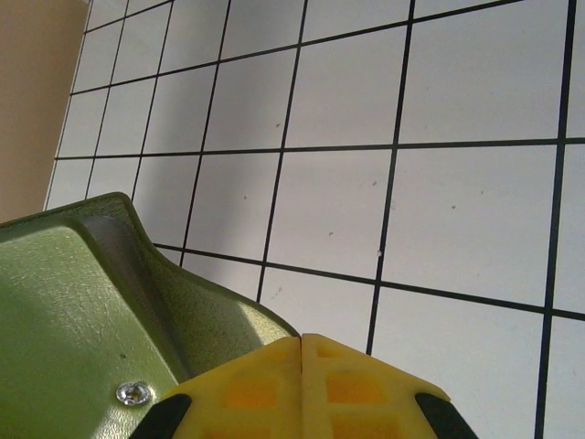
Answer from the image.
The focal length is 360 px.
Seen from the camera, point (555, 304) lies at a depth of 20.1 cm.
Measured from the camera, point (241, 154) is 34.1 cm away.
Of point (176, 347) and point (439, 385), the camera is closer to point (176, 347).
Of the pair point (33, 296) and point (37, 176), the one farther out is point (37, 176).
